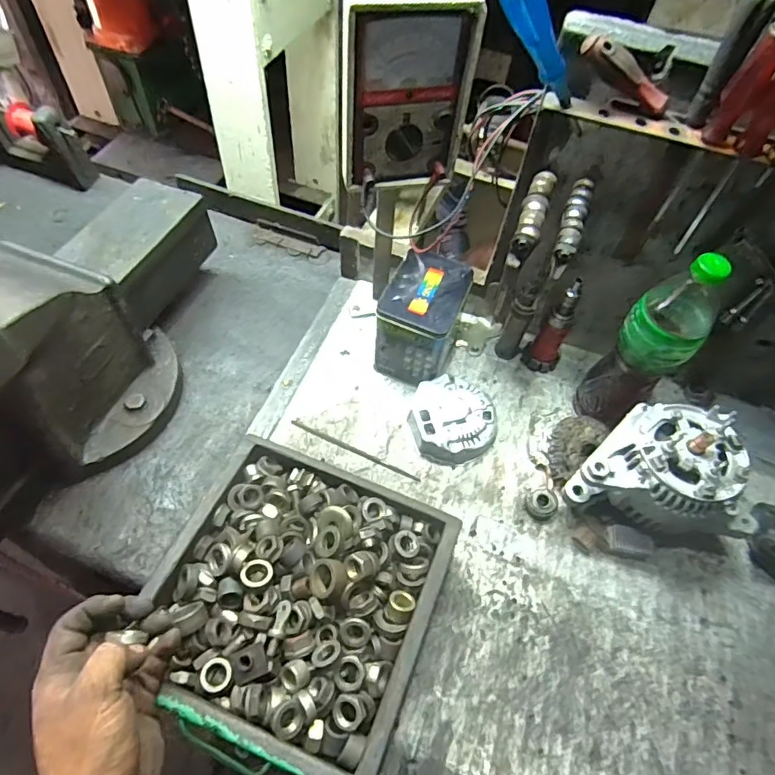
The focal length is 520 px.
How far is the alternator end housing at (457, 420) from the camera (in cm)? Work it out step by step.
Edges: (452, 376), (452, 466)
Real size across the line of sight: about 11.7 cm
Size in the image = 466 - 376 = 90 px
Depth = focal length * real size / size in the image = 520 * 11.7 / 90 = 67.6 cm
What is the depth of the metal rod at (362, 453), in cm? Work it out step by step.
Edges: (291, 420), (419, 481)
Real size across the line of sight: about 18.1 cm
Size in the image = sqrt((419 - 291)^2 + (481 - 420)^2) = 142 px
Depth = focal length * real size / size in the image = 520 * 18.1 / 142 = 66.3 cm
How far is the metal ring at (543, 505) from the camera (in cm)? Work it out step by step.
Edges: (524, 504), (558, 504)
Real size across the line of sight: about 4.2 cm
Size in the image = 558 - 524 = 34 px
Depth = focal length * real size / size in the image = 520 * 4.2 / 34 = 64.2 cm
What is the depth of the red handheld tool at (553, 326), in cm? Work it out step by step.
Edges: (582, 281), (524, 364)
Real size across the line of sight: about 13.7 cm
Size in the image = sqrt((582 - 524)^2 + (364 - 281)^2) = 101 px
Depth = focal length * real size / size in the image = 520 * 13.7 / 101 = 70.5 cm
